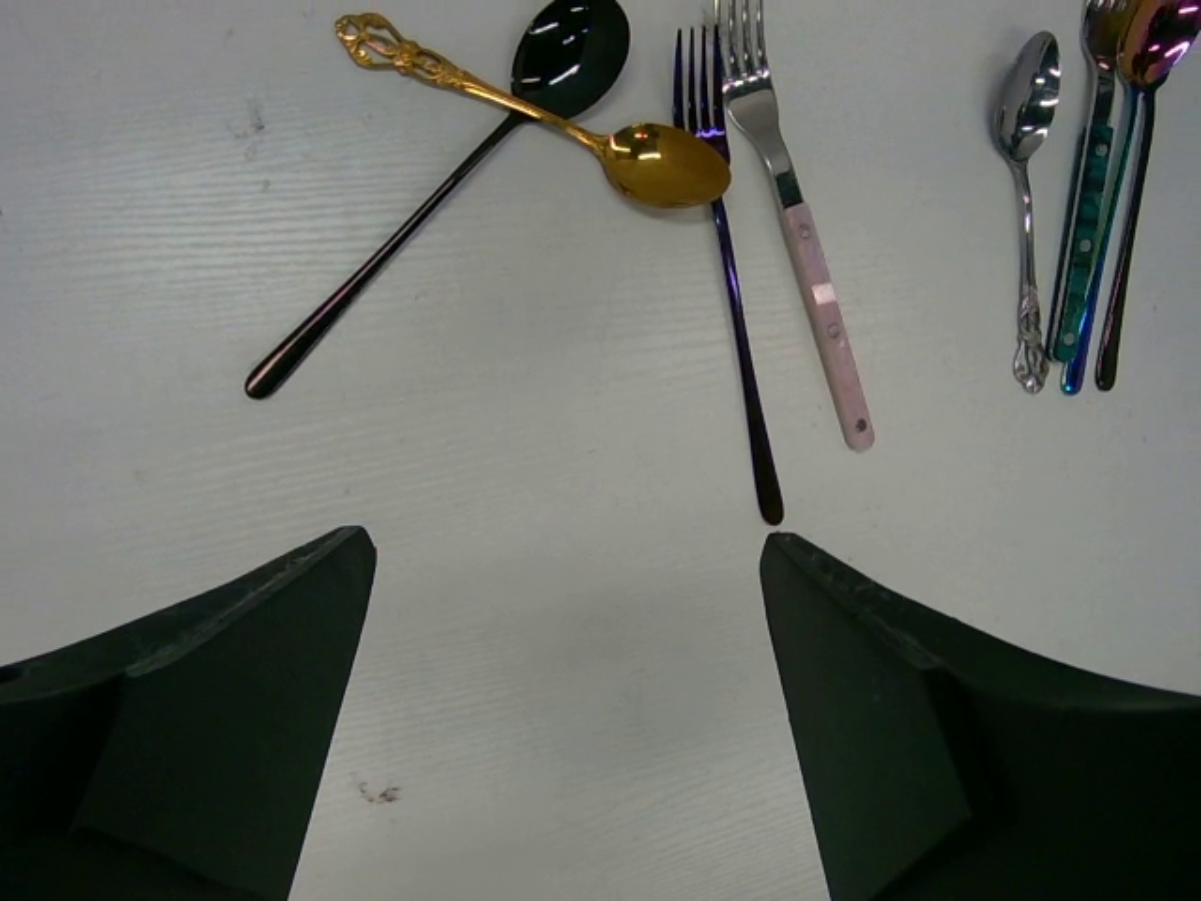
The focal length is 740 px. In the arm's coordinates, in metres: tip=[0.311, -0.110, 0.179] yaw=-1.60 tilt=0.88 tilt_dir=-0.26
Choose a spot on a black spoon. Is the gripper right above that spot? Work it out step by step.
Black spoon: at (573, 51)
Going straight down, the gripper lands at: (481, 489)
Offset right in the image ≈ 0.032 m
Offset up in the image ≈ 0.171 m
Image right, in the arm's axes = (cos(yaw), sin(yaw)) = (cos(-1.60), sin(-1.60)) = (-0.029, -1.000)
Image up, in the arm's axes = (-sin(yaw), cos(yaw)) = (1.000, -0.029)
Move = offset right × image right + offset up × image up = 0.032 × (-0.029, -1.000) + 0.171 × (1.000, -0.029) = (0.170, -0.037) m
Target = tip + move = (0.311, -0.110) + (0.170, -0.037) = (0.481, -0.147) m
Distance to move = √(0.170² + (-0.037)²) = 0.174 m
Lined up (within 0.02 m)? 0.174 ≥ 0.02, so no
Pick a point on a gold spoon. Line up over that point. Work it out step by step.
Gold spoon: at (657, 164)
Going straight down, the gripper lands at: (481, 489)
Offset right in the image ≈ 0.068 m
Offset up in the image ≈ 0.132 m
Image right, in the arm's axes = (cos(yaw), sin(yaw)) = (cos(-1.60), sin(-1.60)) = (-0.029, -1.000)
Image up, in the arm's axes = (-sin(yaw), cos(yaw)) = (1.000, -0.029)
Move = offset right × image right + offset up × image up = 0.068 × (-0.029, -1.000) + 0.132 × (1.000, -0.029) = (0.130, -0.072) m
Target = tip + move = (0.311, -0.110) + (0.130, -0.072) = (0.441, -0.182) m
Distance to move = √(0.130² + (-0.072)²) = 0.149 m
Lined up to begin with (within 0.02 m)? 0.149 ≥ 0.02, so no
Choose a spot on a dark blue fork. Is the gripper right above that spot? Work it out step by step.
Dark blue fork: at (699, 102)
Going straight down, the gripper lands at: (481, 489)
Offset right in the image ≈ 0.090 m
Offset up in the image ≈ 0.164 m
Image right, in the arm's axes = (cos(yaw), sin(yaw)) = (cos(-1.60), sin(-1.60)) = (-0.029, -1.000)
Image up, in the arm's axes = (-sin(yaw), cos(yaw)) = (1.000, -0.029)
Move = offset right × image right + offset up × image up = 0.090 × (-0.029, -1.000) + 0.164 × (1.000, -0.029) = (0.161, -0.095) m
Target = tip + move = (0.311, -0.110) + (0.161, -0.095) = (0.472, -0.205) m
Distance to move = √(0.161² + (-0.095)²) = 0.187 m
Lined up (within 0.02 m)? 0.187 ≥ 0.02, so no
